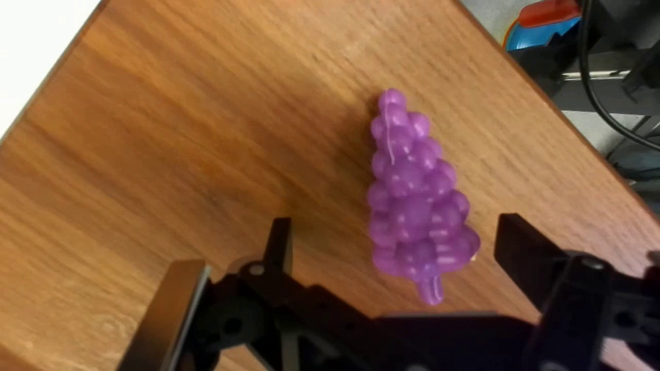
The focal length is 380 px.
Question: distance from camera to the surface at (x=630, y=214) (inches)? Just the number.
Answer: 7

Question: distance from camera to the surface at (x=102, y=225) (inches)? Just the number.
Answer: 6

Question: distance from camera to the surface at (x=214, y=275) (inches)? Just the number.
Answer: 7

